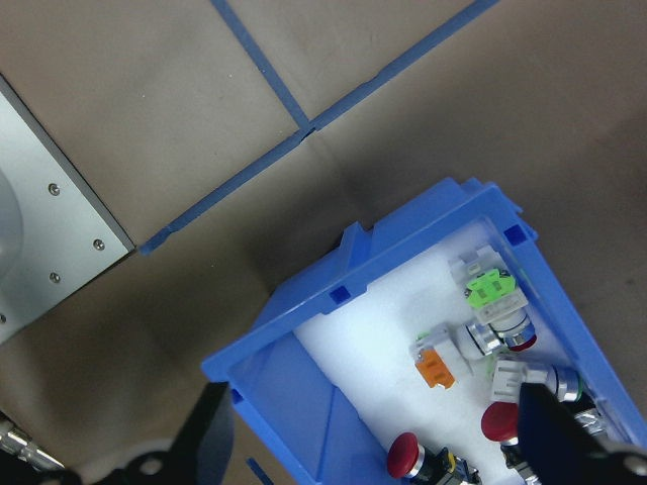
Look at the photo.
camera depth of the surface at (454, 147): 34.1cm
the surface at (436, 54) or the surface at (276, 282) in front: the surface at (436, 54)
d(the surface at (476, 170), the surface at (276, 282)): 18.1cm
